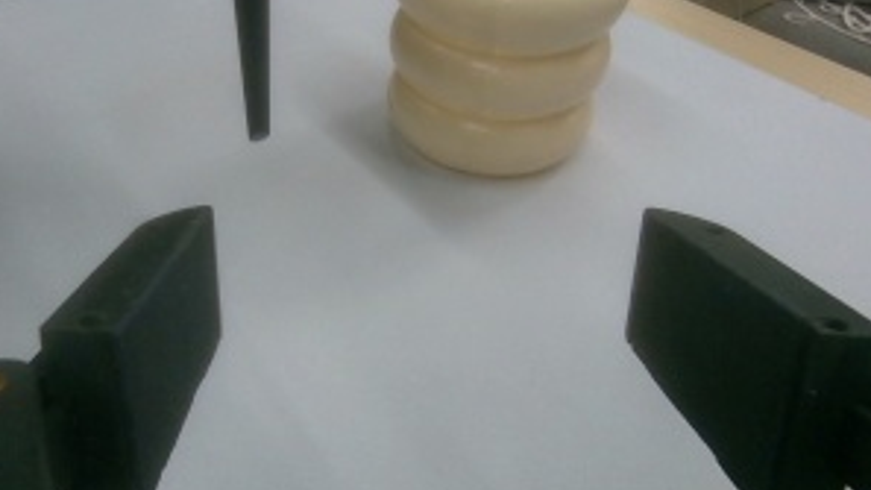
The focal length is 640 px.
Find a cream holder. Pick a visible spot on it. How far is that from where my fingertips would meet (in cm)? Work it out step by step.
Where the fingertips would meet: at (415, 252), depth ≈ 11.2 cm
Cream holder: at (502, 48), depth ≈ 25.4 cm
Forward = object depth - fingertip depth = 25.4 - 11.2 = 14.2 cm
Right of the fingertips ≈ 4.6 cm
Down from the fingertips ≈ -7.1 cm
Distance = √(forward² + right² + down²) = √(14.2² + 4.6² + (-7.1)²) = 16.5 cm
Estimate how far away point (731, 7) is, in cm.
165.8
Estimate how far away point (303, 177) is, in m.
0.30
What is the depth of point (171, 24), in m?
0.41
